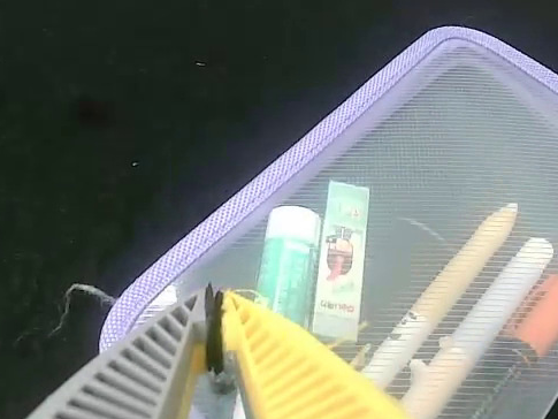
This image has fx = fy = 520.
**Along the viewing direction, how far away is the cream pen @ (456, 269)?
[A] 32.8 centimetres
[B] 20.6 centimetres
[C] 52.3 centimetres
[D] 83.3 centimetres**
[B]

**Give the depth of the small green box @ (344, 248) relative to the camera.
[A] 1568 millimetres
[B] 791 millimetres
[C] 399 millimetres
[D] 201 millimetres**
[D]

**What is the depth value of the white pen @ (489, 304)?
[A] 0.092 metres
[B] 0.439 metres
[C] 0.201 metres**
[C]

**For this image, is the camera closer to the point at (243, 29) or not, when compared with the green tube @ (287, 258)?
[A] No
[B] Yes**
[A]

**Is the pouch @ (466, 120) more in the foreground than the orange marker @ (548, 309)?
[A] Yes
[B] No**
[B]

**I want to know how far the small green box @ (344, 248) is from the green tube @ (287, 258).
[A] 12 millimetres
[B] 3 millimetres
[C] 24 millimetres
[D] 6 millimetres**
[C]

